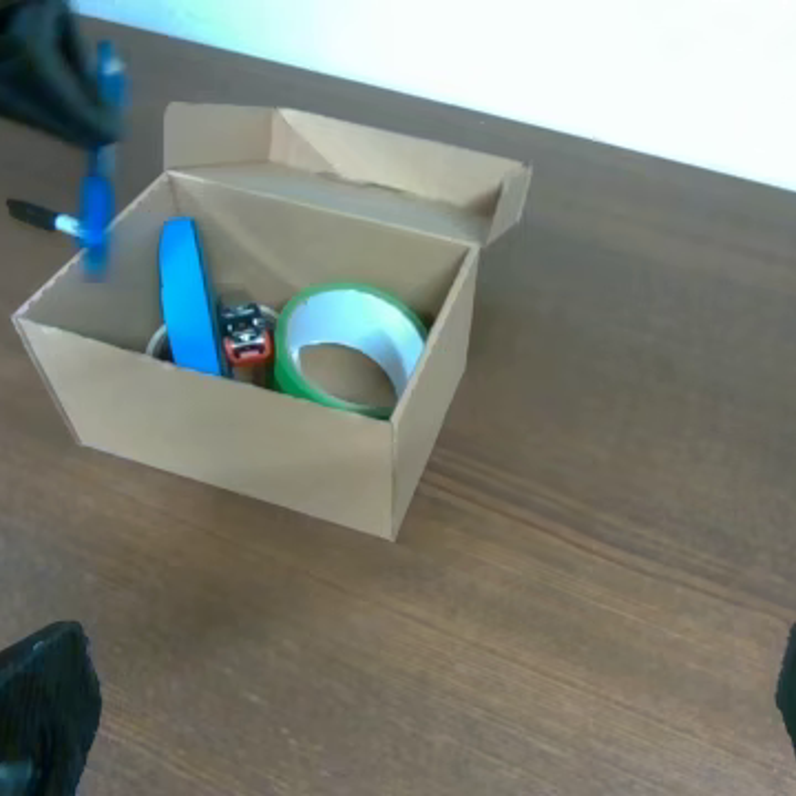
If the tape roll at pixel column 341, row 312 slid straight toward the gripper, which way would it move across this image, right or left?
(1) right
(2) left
(1)
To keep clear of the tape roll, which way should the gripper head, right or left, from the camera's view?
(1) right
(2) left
(1)
